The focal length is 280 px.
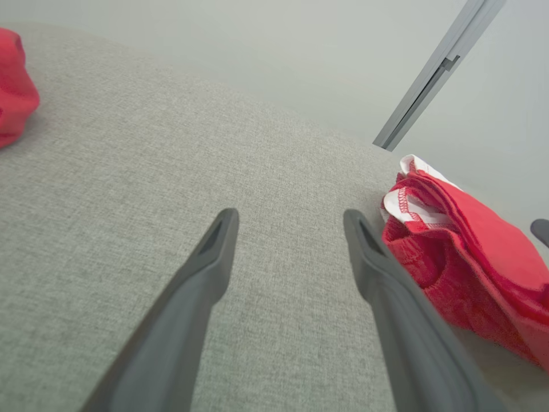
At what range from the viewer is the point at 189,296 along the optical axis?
7.2cm

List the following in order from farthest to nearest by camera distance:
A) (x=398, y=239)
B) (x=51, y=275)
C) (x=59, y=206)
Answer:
1. (x=398, y=239)
2. (x=59, y=206)
3. (x=51, y=275)

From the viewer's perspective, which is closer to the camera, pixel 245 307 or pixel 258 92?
pixel 245 307

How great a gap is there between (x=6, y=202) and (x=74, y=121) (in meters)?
0.083

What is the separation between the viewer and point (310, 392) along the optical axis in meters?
0.137

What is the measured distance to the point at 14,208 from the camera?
0.505 ft

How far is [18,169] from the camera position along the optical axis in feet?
0.558

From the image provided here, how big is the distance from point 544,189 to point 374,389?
34.83 inches

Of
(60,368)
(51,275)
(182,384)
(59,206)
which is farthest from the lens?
(59,206)

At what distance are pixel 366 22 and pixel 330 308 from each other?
0.579m

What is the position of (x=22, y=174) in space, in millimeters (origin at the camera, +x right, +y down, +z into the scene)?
(-145, -18, 169)

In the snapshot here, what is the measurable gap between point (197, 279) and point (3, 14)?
931 mm

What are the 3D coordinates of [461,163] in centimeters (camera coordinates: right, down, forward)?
(49.2, -11.0, 68.9)

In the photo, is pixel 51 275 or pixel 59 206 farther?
pixel 59 206

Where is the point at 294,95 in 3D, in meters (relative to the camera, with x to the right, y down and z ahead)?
(0.048, -0.256, 0.642)

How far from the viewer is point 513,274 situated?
0.149 m

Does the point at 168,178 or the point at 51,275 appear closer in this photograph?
the point at 51,275

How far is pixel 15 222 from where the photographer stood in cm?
14.9

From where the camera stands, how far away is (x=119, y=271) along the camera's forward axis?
148mm

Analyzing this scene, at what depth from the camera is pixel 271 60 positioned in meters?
0.602

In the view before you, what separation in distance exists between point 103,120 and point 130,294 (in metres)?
0.149

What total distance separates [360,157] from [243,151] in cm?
15.2

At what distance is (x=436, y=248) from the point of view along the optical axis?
0.582ft
